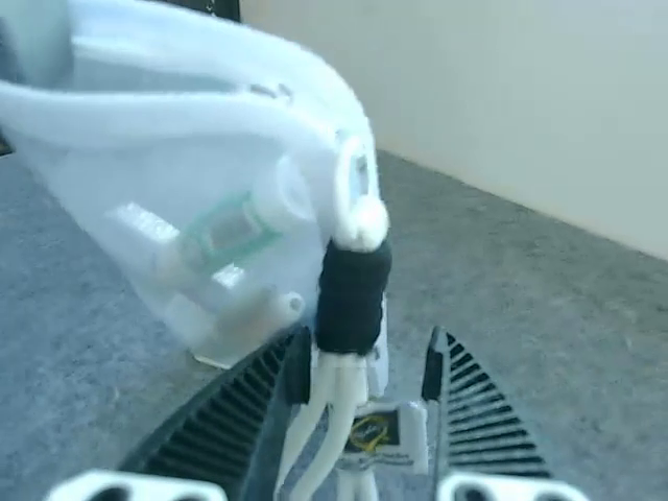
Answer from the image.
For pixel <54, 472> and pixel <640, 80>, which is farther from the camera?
pixel <640, 80>

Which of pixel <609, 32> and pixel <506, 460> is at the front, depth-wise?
pixel <506, 460>

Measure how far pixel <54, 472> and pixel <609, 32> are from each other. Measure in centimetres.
47.9 centimetres

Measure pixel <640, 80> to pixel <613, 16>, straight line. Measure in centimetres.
5.6 centimetres

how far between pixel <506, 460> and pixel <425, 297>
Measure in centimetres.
26.4 centimetres

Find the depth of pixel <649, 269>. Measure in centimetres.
39.6 centimetres

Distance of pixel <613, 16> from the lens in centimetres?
37.7 centimetres

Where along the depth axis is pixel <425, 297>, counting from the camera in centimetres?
34.4 centimetres

